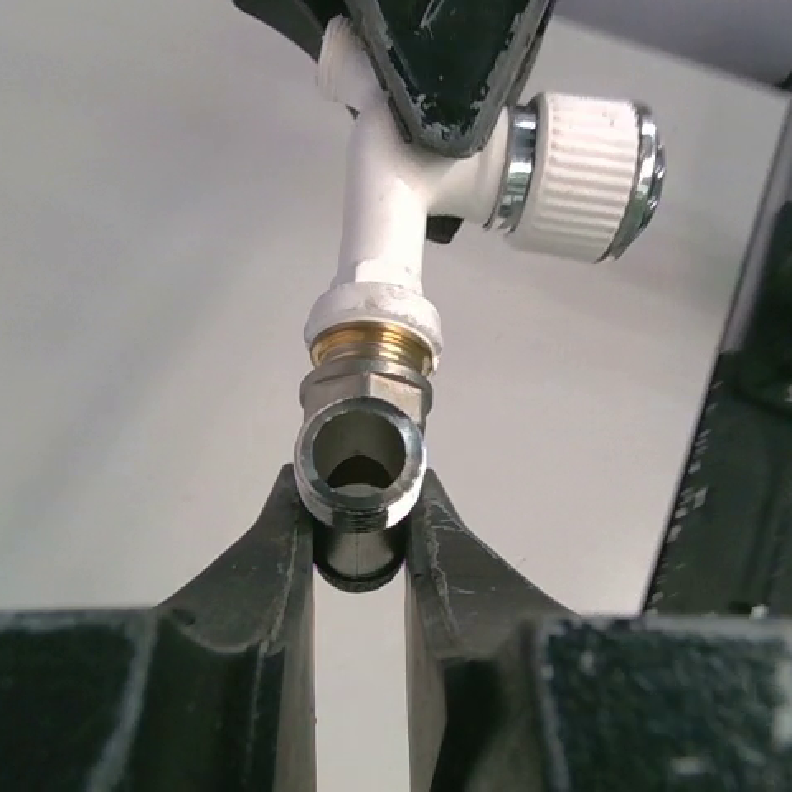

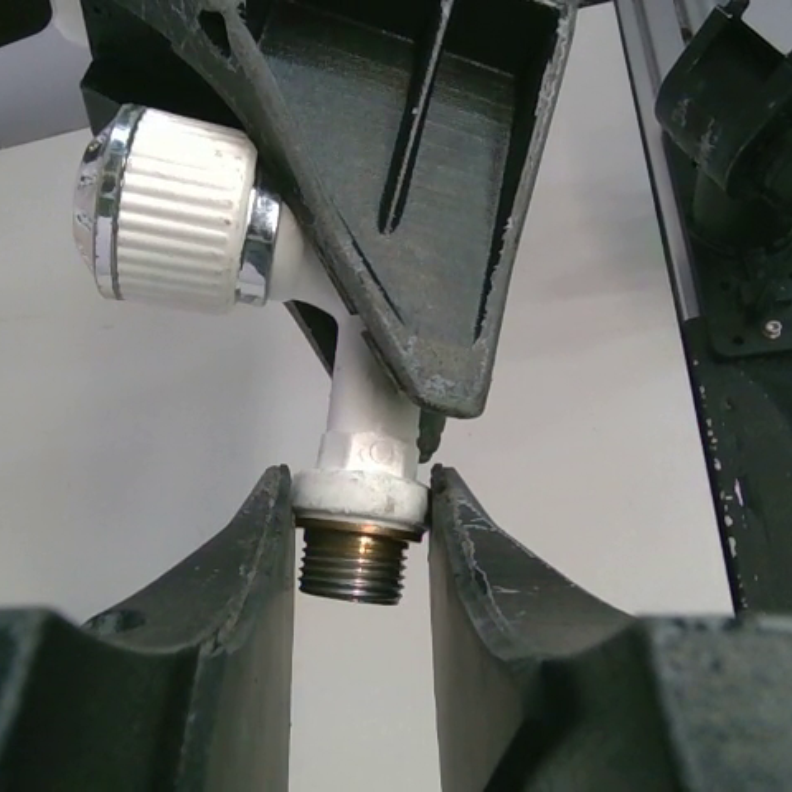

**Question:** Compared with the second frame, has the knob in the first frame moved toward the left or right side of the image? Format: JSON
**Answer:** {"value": "right"}

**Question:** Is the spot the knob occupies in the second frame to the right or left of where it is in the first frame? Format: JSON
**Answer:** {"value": "left"}

